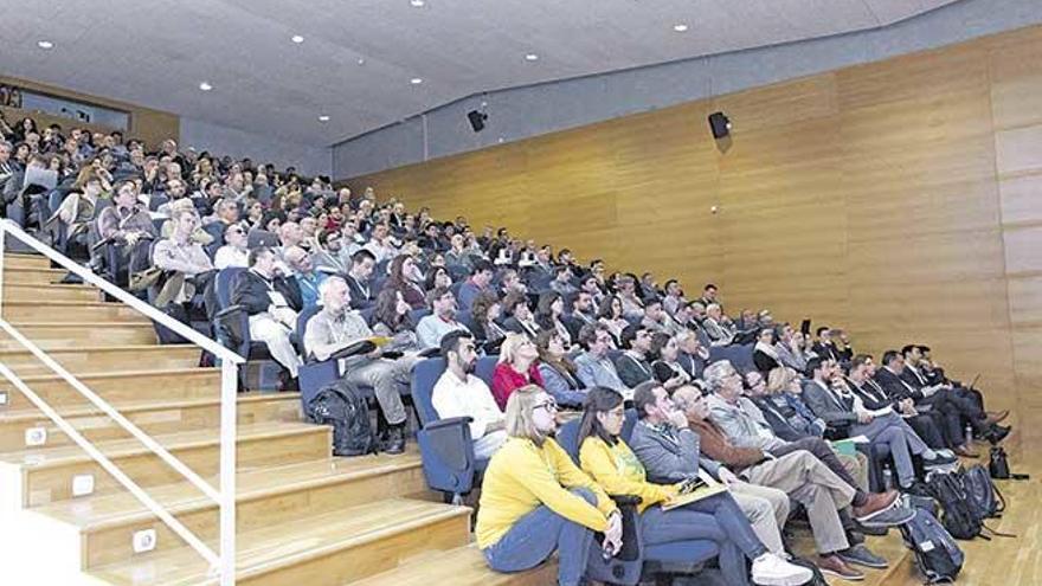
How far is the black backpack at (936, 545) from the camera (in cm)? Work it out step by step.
Endpoints: (910, 518), (954, 580)
Real size ≈ 34.4 cm
Size in the image = √((954 - 910)² + (580 - 518)²) = 76 px
Focal length ≈ 810 px
Depth = focal length · real size / size in the image = 810 · 34.4 / 76 = 366.6 cm
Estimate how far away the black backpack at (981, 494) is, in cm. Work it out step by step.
Endpoints: (969, 466), (998, 517)
Real size ≈ 33.5 cm
Size in the image = √((998 - 969)² + (517 - 466)²) = 59 px
Depth = focal length · real size / size in the image = 810 · 33.5 / 59 = 459.9 cm
